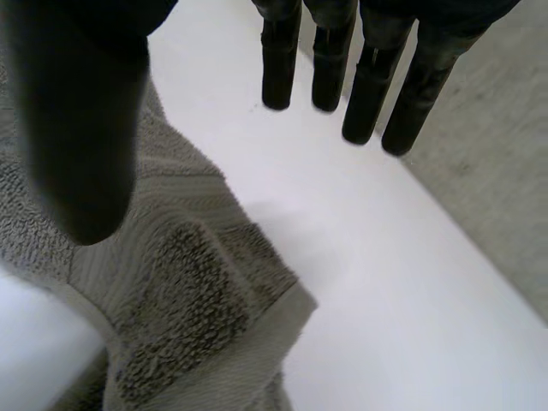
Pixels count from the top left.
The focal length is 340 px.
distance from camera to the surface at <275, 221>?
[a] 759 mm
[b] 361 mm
b
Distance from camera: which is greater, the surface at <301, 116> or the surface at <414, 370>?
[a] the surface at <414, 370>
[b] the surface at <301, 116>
b
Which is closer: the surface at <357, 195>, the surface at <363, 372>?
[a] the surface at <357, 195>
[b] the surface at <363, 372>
b
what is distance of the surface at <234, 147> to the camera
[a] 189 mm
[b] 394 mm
b
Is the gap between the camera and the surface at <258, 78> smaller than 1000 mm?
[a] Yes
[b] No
a
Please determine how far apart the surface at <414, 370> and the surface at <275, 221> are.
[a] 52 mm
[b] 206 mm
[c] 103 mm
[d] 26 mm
b
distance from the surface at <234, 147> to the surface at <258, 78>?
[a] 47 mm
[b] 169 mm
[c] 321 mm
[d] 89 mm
b
